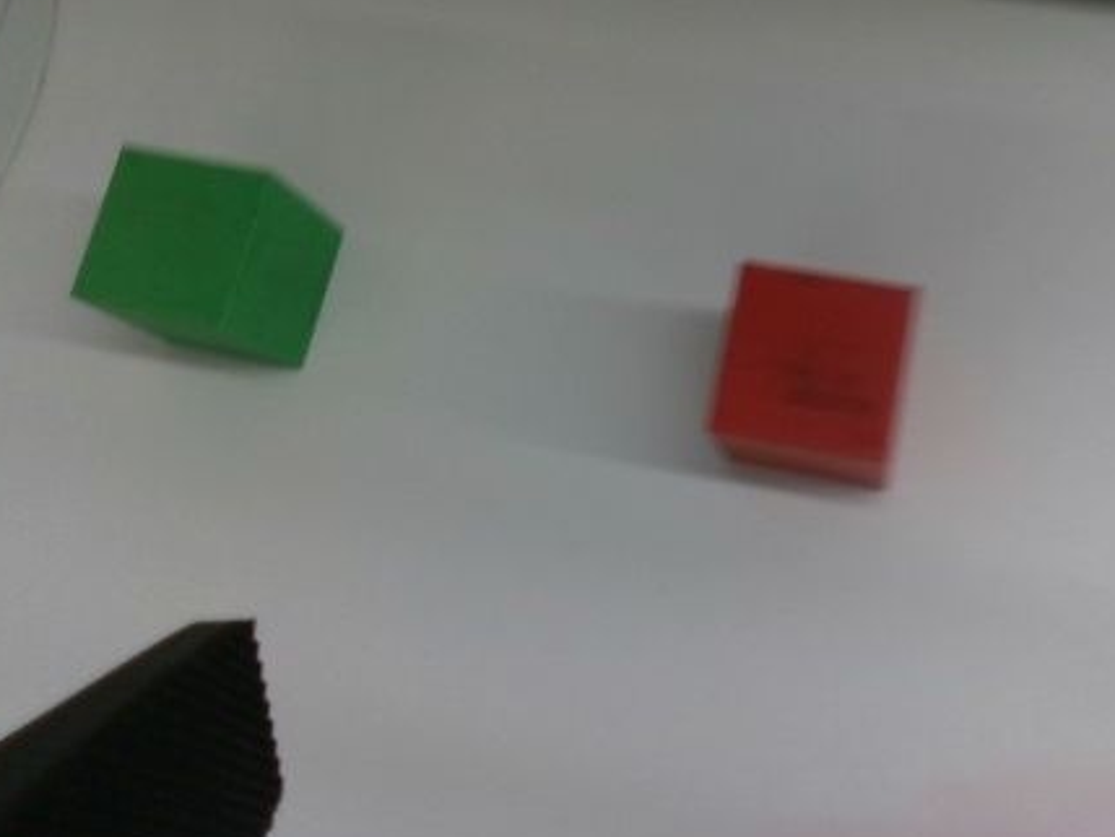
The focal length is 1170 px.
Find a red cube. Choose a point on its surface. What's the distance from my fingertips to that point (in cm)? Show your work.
Where the fingertips would meet: pixel (780, 695), depth ≈ 11.9 cm
Red cube: pixel (812, 373), depth ≈ 31.6 cm
Ahead = object depth - fingertip depth = 31.6 - 11.9 = 19.7 cm
Right of the fingertips ≈ 1.9 cm
Down from the fingertips ≈ -3.4 cm
Total distance = √(ahead² + right² + down²) = √(19.7² + 1.9² + (-3.4)²) = 20.1 cm
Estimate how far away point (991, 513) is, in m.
0.351
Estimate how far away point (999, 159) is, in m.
0.377
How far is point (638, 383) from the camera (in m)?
0.377
